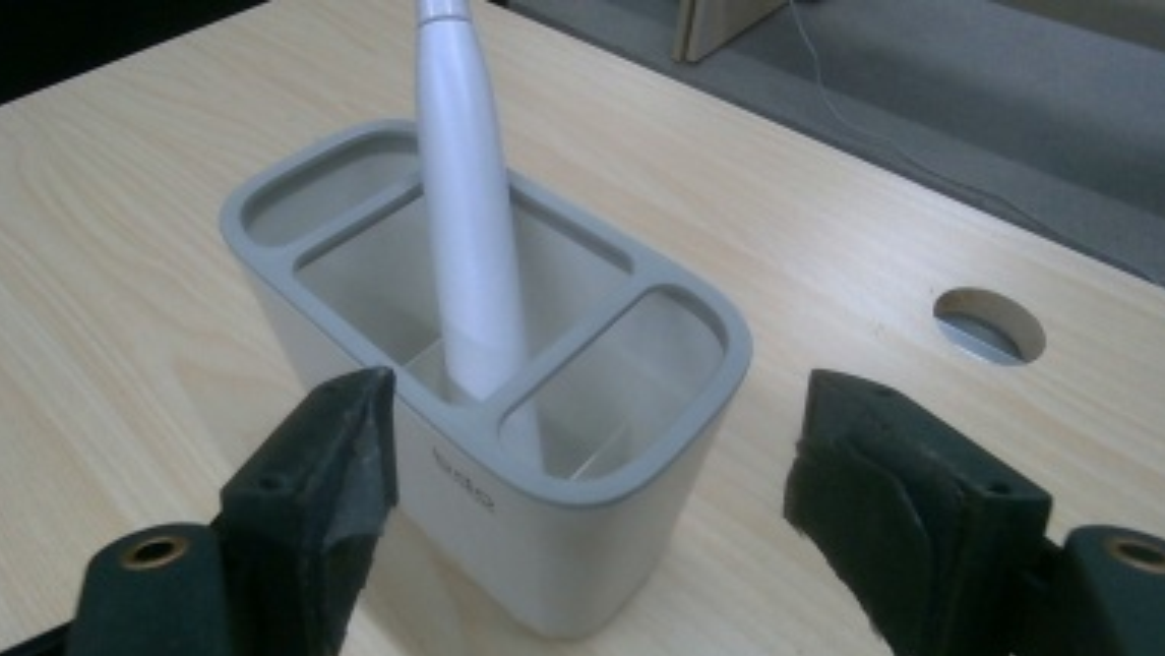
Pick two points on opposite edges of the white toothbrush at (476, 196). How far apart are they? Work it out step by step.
Physical size ~ 2.2 cm
Edge pixels: (428, 203), (506, 193)
Apparent size = sqrt((506 - 428)**2 + (203 - 193)**2) = 79 px
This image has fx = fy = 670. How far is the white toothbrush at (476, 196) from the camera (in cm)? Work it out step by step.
Distance from the camera = focal length * physical size / apparent size = 670 * 2.2 / 79 = 18.7 cm
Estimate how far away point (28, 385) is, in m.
0.29
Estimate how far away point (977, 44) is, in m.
1.52
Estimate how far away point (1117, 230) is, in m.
1.14
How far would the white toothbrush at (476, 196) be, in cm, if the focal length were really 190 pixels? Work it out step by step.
Distance from the camera = focal length * physical size / apparent size = 190 * 2.2 / 79 = 5.3 cm
